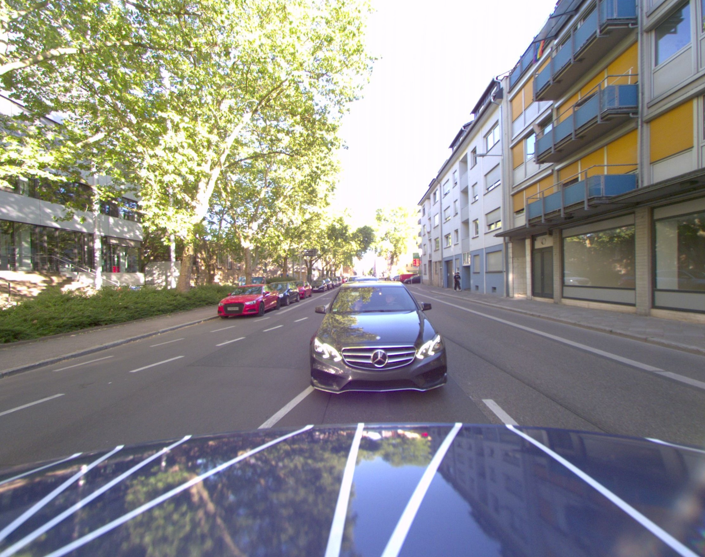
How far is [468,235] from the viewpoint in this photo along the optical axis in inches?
1010

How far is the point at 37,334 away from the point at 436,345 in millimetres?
10679

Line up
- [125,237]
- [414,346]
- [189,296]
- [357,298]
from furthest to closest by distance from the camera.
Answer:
[125,237]
[189,296]
[357,298]
[414,346]

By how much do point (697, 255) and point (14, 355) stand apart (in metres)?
23.9

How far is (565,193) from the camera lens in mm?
10121

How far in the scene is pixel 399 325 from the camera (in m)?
4.31

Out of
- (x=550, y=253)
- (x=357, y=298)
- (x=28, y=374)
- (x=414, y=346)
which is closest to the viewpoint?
(x=414, y=346)

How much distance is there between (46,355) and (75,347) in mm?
742

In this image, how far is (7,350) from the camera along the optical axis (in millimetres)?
7235

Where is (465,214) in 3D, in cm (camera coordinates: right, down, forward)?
(986, -553, 2462)

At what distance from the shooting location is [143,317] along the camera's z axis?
11.6 meters

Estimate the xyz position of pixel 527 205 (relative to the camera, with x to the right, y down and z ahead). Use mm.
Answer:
(7744, -3199, 12430)

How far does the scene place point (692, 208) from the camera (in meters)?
7.37

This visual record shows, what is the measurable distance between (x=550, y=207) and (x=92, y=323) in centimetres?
1661

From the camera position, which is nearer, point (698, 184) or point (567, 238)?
point (698, 184)

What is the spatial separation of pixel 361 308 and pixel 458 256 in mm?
23271

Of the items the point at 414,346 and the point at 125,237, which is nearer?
the point at 414,346

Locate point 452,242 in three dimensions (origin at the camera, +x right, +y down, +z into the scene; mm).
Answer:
(10077, -3609, 28565)

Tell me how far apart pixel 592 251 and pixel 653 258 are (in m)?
4.26

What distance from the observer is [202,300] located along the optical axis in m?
15.6

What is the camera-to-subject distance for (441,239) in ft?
107

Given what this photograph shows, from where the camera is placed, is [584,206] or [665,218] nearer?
[665,218]

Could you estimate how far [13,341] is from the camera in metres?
7.52
